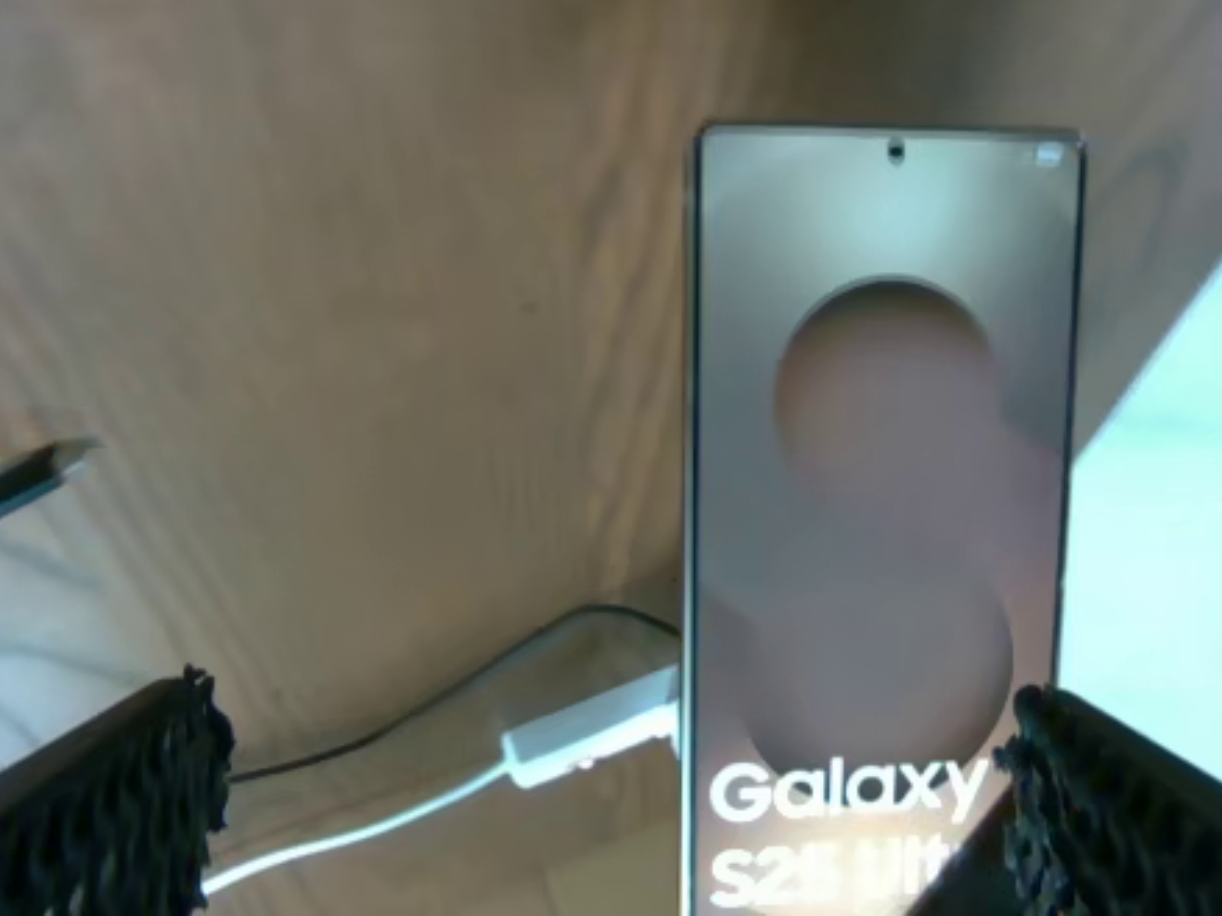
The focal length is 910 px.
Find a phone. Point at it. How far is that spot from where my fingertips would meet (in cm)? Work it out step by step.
Where the fingertips would meet: at (629, 736), depth ~ 9.5 cm
Phone: at (883, 238), depth ~ 16.5 cm
Ahead = object depth - fingertip depth = 16.5 - 9.5 = 7.0 cm
Right of the fingertips ~ 4.6 cm
Down from the fingertips ~ -6.6 cm
Straight-line distance = sqrt(ahead**2 + right**2 + down**2) = sqrt(7.0**2 + 4.6**2 + (-6.6)**2) = 10.7 cm
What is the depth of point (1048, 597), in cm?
18.3
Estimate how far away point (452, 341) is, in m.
0.287
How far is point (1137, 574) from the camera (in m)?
0.602
